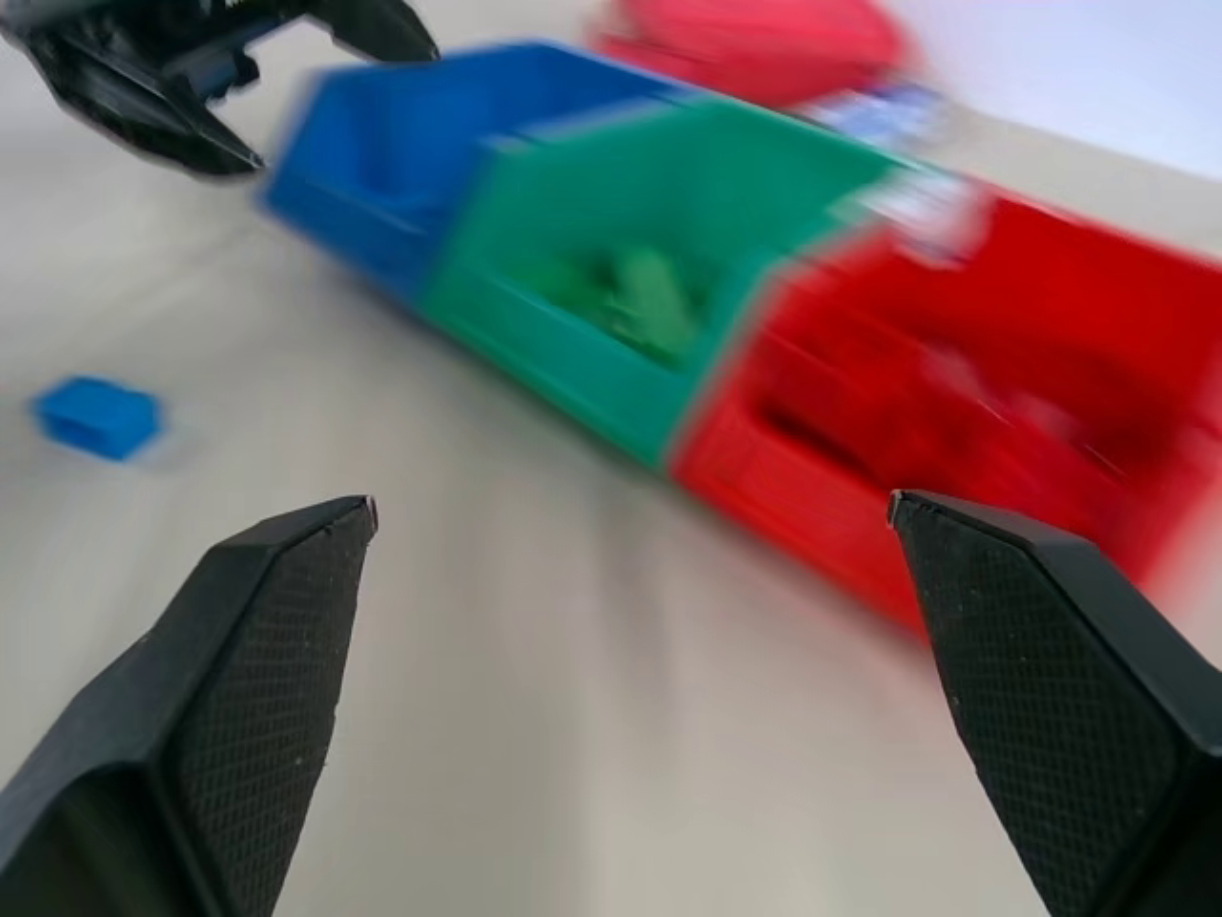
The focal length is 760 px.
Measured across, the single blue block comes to 2.6 cm.
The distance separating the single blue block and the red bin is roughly 28.6 cm.
